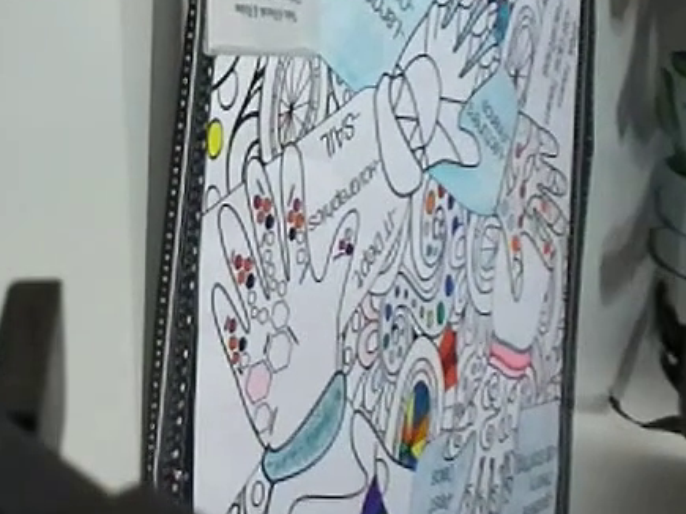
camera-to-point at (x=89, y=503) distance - 10 cm
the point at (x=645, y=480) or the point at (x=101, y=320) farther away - the point at (x=645, y=480)
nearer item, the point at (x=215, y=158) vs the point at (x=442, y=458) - the point at (x=215, y=158)
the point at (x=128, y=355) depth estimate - 119 cm
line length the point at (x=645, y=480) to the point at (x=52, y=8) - 204 cm
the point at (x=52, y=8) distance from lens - 103 cm
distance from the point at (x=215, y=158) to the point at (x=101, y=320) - 24 cm
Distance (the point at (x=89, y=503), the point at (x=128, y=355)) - 111 cm
